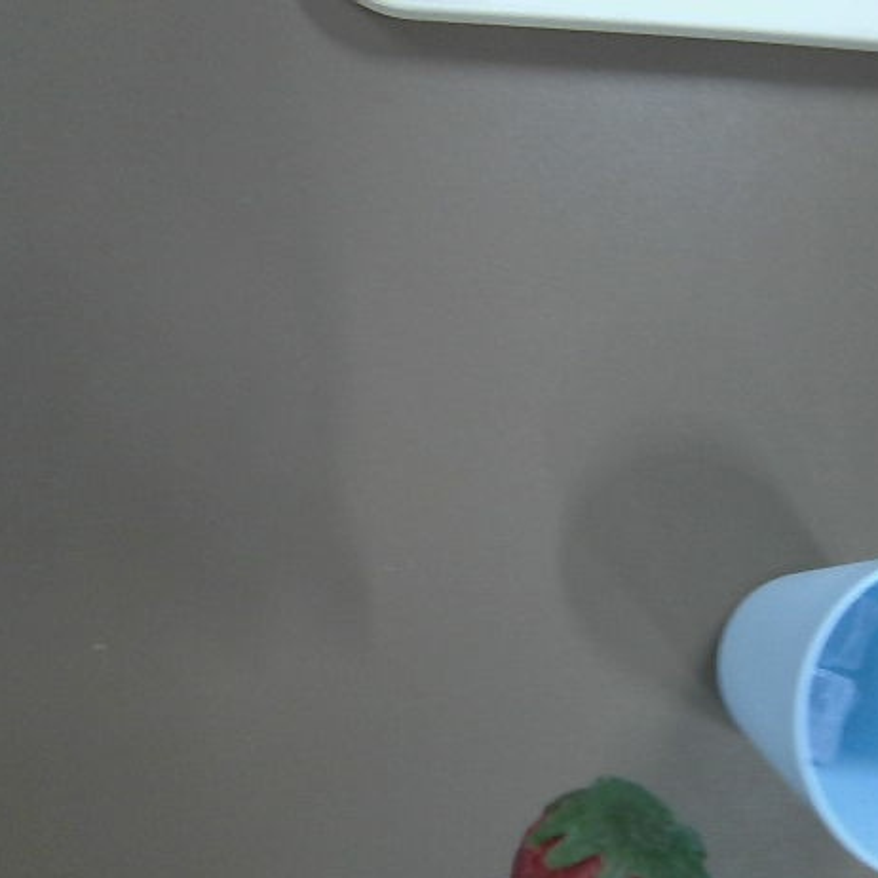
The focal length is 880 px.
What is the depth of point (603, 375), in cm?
28.3
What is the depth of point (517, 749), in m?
0.270
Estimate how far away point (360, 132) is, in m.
0.277
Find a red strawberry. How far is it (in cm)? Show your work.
Pixel: (605, 850)
Endpoints: (521, 844), (700, 844)
Size in pixels = 700 − 521 = 179 px
True size ≈ 2.8 cm
Distance = focal length × true size ÷ size in pixels = 880 × 2.8 ÷ 179 = 13.8 cm
